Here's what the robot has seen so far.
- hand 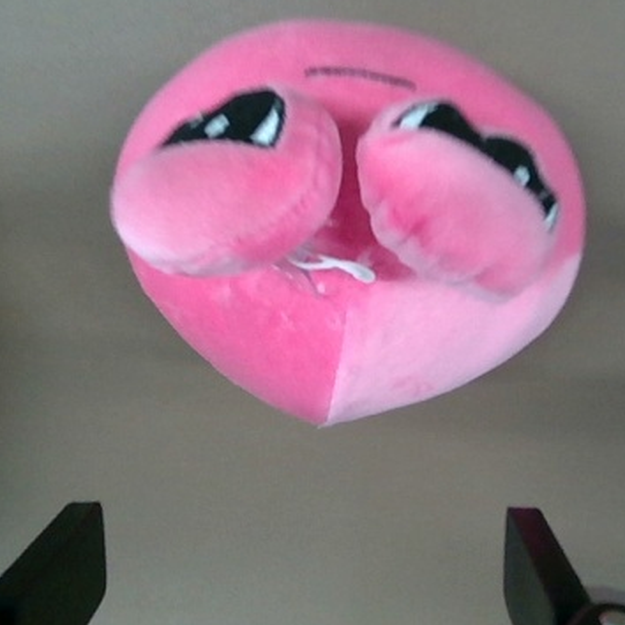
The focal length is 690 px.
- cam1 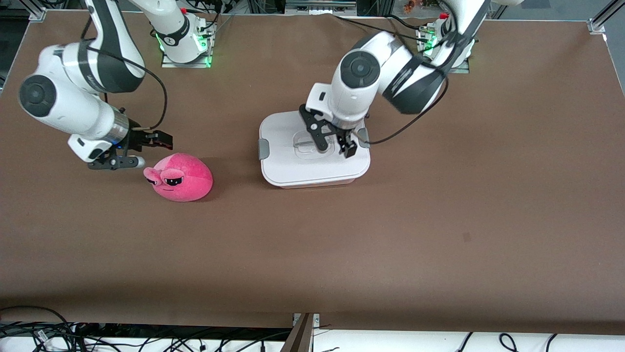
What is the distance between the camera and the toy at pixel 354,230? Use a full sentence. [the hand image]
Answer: As far as I can tell, the toy at pixel 354,230 is 200 millimeters from the camera.
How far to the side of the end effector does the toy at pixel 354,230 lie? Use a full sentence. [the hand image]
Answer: Measured left/right from the fingertips, the toy at pixel 354,230 sits 10 millimeters to the right.
